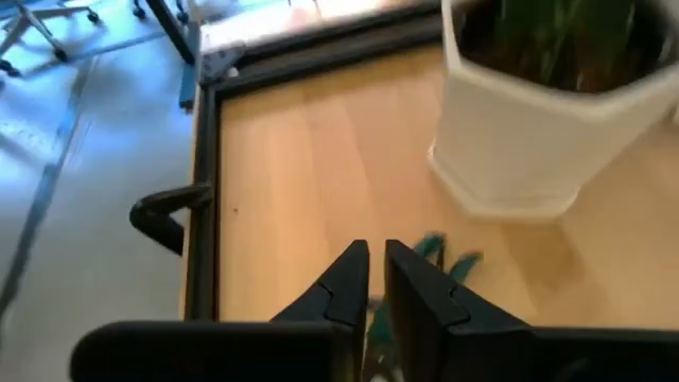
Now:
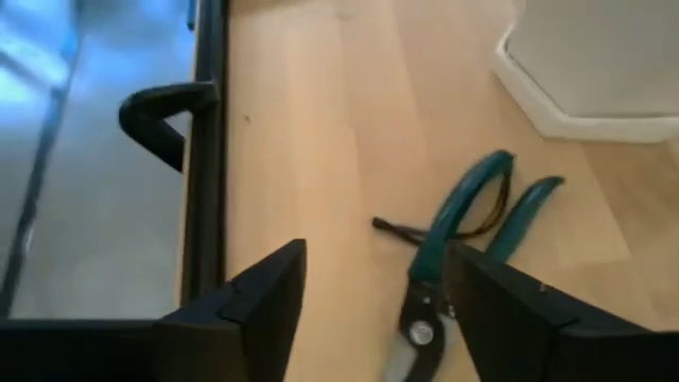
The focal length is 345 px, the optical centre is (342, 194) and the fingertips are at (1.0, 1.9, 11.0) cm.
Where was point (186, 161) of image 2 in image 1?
[186, 245]
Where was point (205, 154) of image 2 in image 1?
[202, 238]
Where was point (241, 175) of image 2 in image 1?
[232, 256]
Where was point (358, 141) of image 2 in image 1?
[326, 224]
